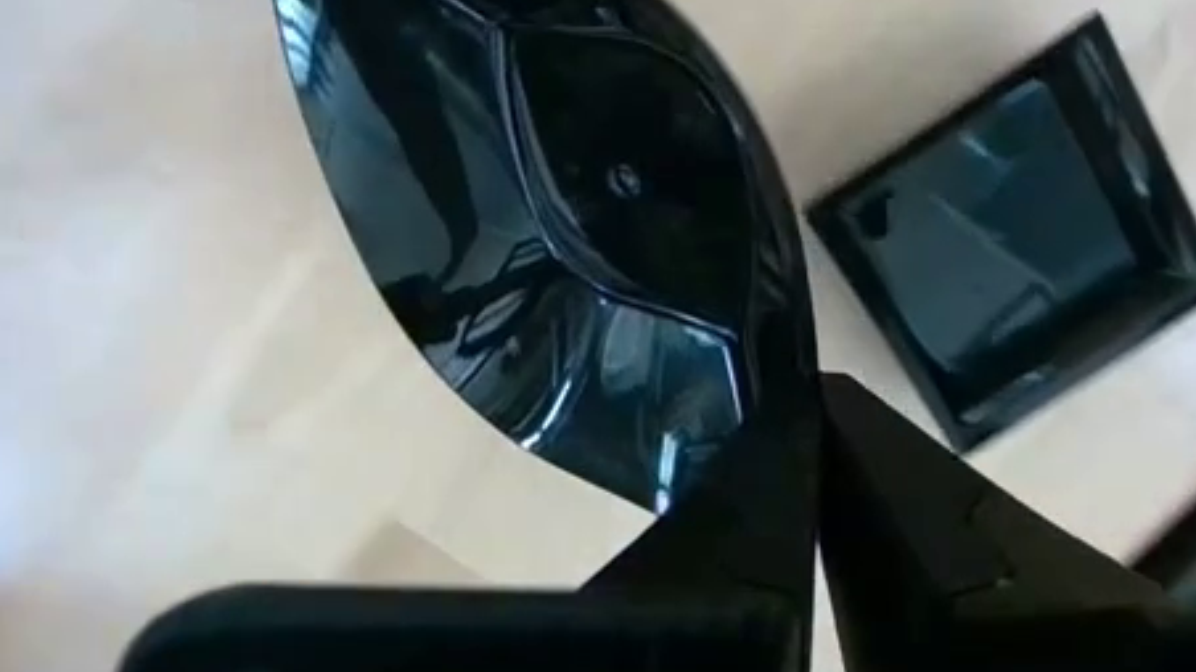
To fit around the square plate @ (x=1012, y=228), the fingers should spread 65 mm.
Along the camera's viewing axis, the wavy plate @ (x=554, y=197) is 119 mm out.
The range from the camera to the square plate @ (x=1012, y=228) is 169 mm.
